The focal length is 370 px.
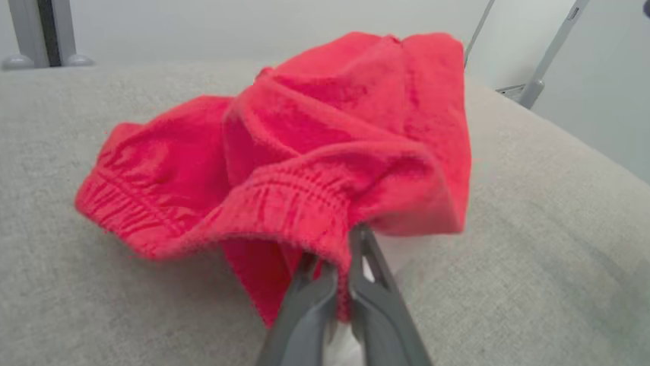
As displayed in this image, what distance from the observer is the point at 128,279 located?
6.00 inches

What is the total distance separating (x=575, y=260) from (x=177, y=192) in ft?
0.89

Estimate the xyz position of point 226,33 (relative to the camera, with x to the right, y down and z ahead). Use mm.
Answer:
(-174, -267, 697)

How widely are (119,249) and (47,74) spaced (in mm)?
171

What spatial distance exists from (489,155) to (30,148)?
0.34 m

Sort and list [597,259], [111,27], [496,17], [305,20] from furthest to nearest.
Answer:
[496,17] → [305,20] → [111,27] → [597,259]

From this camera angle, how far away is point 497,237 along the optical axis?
0.812ft

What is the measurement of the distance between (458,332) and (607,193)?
0.31 metres

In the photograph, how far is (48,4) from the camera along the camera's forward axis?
528mm

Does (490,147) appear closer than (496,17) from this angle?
Yes

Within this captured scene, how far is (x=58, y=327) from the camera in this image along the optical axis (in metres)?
0.13

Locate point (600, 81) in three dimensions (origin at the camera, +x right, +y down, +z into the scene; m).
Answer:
(0.638, -0.236, 0.821)

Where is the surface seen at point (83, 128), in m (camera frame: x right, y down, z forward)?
(-0.136, -0.030, 0.220)

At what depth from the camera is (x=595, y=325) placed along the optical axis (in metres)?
0.21

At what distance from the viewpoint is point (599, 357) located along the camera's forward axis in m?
0.20

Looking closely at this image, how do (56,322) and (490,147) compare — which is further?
(490,147)

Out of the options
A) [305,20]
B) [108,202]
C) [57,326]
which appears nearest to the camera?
[57,326]

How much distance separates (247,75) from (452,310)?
26.1cm

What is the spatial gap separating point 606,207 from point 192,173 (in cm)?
38.1

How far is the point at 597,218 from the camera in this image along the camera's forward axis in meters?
0.32

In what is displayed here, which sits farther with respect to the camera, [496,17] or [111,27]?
[496,17]

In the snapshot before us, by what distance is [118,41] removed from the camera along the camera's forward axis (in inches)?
23.81

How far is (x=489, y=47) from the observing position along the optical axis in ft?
3.86
